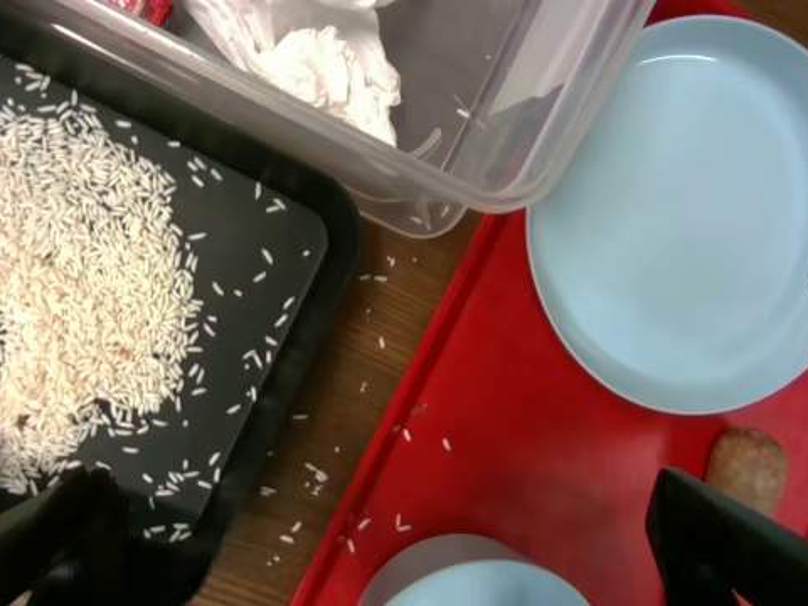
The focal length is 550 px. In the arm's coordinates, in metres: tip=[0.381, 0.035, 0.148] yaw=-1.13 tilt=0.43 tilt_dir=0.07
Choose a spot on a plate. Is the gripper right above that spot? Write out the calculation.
Plate: pixel (699, 202)
Where the gripper would land: (328, 359)
Gap right in the image ≈ 0.184 m
Gap up in the image ≈ 0.077 m
Image right, in the arm's axes = (cos(yaw), sin(yaw)) = (cos(-1.13), sin(-1.13)) = (0.427, -0.904)
Image up, in the arm's axes = (-sin(yaw), cos(yaw)) = (0.904, 0.427)
Move = gap right × image right + gap up × image up = 0.184 × (0.427, -0.904) + 0.077 × (0.904, 0.427) = (0.148, -0.133) m
Target = tip + move = (0.381, 0.035) + (0.148, -0.133) = (0.529, -0.098) m
Length of the move = √(0.148² + (-0.133)²) = 0.199 m
Lined up (within 0.02 m)? 0.199 ≥ 0.02, so no
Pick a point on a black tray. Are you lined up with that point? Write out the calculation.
Black tray: pixel (329, 302)
Where the gripper would land: (328, 359)
Gap right in the image ≈ -0.001 m
Gap up in the image ≈ 0.027 m
Image right, in the arm's axes = (cos(yaw), sin(yaw)) = (cos(-1.13), sin(-1.13)) = (0.427, -0.904)
Image up, in the arm's axes = (-sin(yaw), cos(yaw)) = (0.904, 0.427)
Move = gap right × image right + gap up × image up = -0.001 × (0.427, -0.904) + 0.027 × (0.904, 0.427) = (0.024, 0.012) m
Target = tip + move = (0.381, 0.035) + (0.024, 0.012) = (0.405, 0.047) m
Length of the move = √(0.024² + 0.012²) = 0.027 m
Lined up (within 0.02 m)? 0.027 ≥ 0.02, so no
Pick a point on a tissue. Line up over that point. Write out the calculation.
Tissue: pixel (310, 61)
Where the gripper would land: (328, 359)
Gap right in the image ≈ -0.009 m
Gap up in the image ≈ 0.124 m
Image right, in the arm's axes = (cos(yaw), sin(yaw)) = (cos(-1.13), sin(-1.13)) = (0.427, -0.904)
Image up, in the arm's axes = (-sin(yaw), cos(yaw)) = (0.904, 0.427)
Move = gap right × image right + gap up × image up = -0.009 × (0.427, -0.904) + 0.124 × (0.904, 0.427) = (0.108, 0.061) m
Target = tip + move = (0.381, 0.035) + (0.108, 0.061) = (0.489, 0.096) m
Length of the move = √(0.108² + 0.061²) = 0.124 m
Lined up already (within 0.02 m)? 0.124 ≥ 0.02, so no
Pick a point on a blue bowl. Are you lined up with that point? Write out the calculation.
Blue bowl: pixel (473, 576)
Where the gripper would land: (328, 359)
Gap right in the image ≈ 0.057 m
Gap up in the image ≈ -0.085 m
Image right, in the arm's axes = (cos(yaw), sin(yaw)) = (cos(-1.13), sin(-1.13)) = (0.427, -0.904)
Image up, in the arm's axes = (-sin(yaw), cos(yaw)) = (0.904, 0.427)
Move = gap right × image right + gap up × image up = 0.057 × (0.427, -0.904) + (-0.085) × (0.904, 0.427) = (-0.053, -0.088) m
Target = tip + move = (0.381, 0.035) + (-0.053, -0.088) = (0.328, -0.053) m
Length of the move = √((-0.053)² + (-0.088)²) = 0.103 m
Lined up (within 0.02 m)? 0.103 ≥ 0.02, so no
